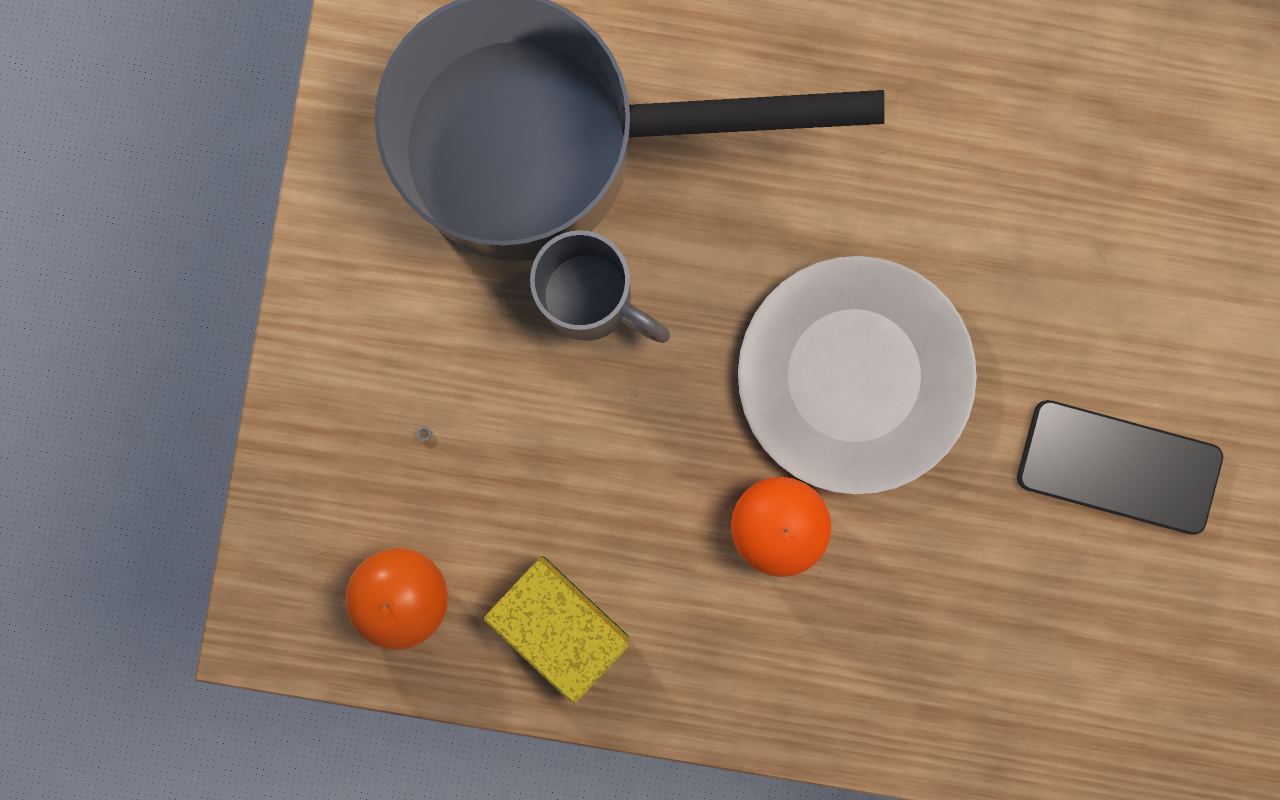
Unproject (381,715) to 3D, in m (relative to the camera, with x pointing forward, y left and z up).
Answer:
(1.837, 0.378, -0.461)

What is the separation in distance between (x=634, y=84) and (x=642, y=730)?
0.48 m

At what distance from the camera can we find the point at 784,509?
0.86 meters

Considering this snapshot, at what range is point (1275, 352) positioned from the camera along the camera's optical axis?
3.040ft

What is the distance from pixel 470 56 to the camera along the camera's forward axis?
0.93 m

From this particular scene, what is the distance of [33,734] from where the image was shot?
183.7 centimetres

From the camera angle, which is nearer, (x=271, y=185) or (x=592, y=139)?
(x=592, y=139)

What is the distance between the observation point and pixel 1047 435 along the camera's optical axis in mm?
917

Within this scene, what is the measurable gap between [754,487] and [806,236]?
19.2 centimetres

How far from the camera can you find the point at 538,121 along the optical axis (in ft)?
3.04

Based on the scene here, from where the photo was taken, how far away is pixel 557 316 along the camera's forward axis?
0.92m

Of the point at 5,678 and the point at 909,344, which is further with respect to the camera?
the point at 5,678

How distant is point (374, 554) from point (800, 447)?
0.31 meters

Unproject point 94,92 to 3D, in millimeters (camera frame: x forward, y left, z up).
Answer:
(1860, 807, 455)

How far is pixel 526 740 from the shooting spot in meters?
1.84

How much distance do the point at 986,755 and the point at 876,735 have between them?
0.08 metres
